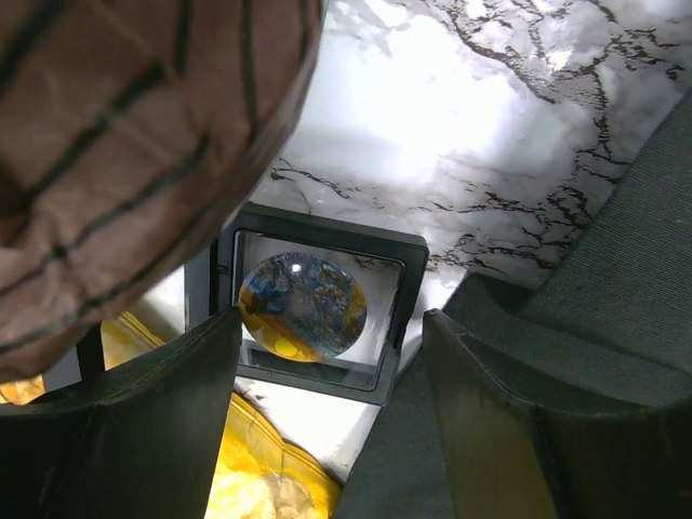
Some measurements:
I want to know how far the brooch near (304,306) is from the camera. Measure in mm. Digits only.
140

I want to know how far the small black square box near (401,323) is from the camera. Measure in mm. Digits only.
151

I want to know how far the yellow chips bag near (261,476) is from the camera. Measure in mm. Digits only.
169

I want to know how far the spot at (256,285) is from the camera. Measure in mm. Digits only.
140

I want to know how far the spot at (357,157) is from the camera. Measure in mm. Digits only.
133

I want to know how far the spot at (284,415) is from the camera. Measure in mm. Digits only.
185

